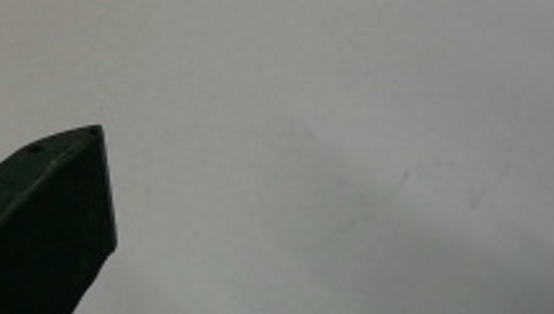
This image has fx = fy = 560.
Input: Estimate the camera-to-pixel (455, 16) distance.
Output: Approximately 0.170 m.
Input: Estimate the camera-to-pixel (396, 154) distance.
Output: Approximately 0.151 m.
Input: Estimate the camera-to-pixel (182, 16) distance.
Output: Approximately 0.204 m.
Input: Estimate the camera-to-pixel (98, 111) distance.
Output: Approximately 0.190 m.
